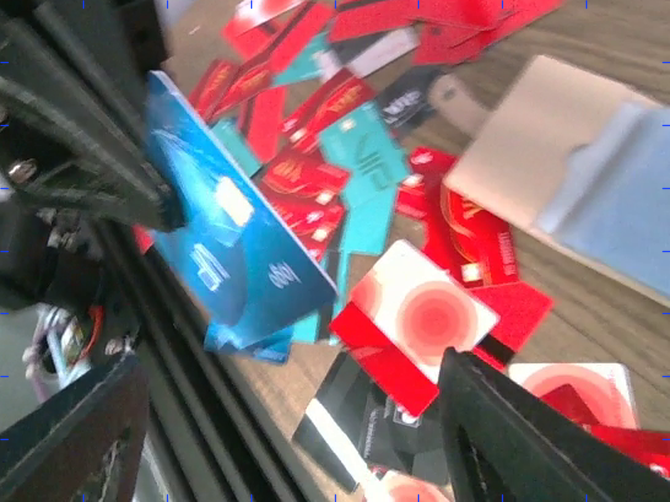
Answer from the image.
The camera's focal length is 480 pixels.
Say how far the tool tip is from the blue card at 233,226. 3.3 cm.
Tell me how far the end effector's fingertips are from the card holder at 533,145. 25.9 cm.
